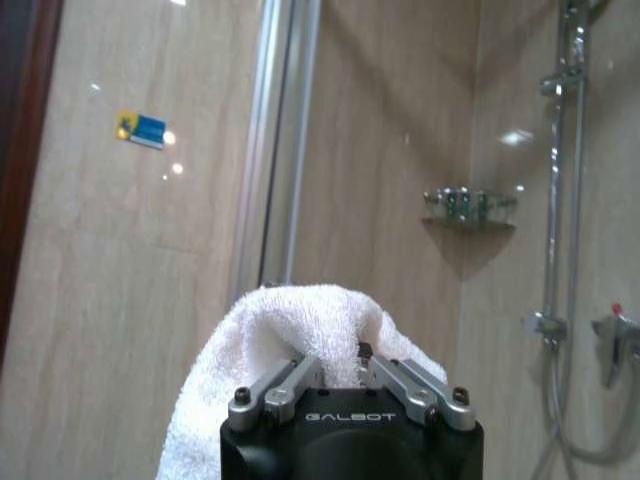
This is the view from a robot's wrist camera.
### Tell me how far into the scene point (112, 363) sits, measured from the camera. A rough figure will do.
About 852 mm

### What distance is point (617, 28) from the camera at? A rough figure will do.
About 855 mm

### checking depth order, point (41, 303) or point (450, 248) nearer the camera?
Point (41, 303)

